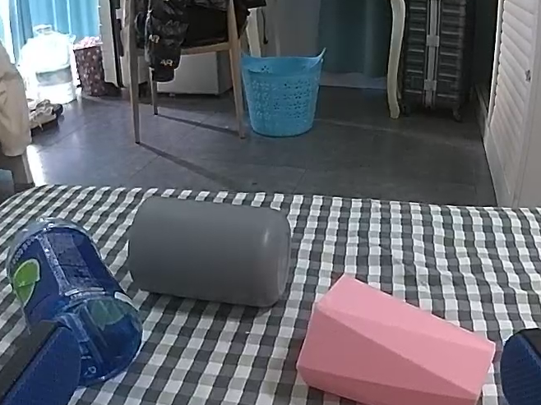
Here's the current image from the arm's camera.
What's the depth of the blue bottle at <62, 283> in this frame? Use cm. 26 centimetres
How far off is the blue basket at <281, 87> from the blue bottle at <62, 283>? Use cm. 184 centimetres
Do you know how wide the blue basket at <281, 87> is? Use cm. 30 centimetres
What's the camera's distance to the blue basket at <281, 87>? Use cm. 204 centimetres
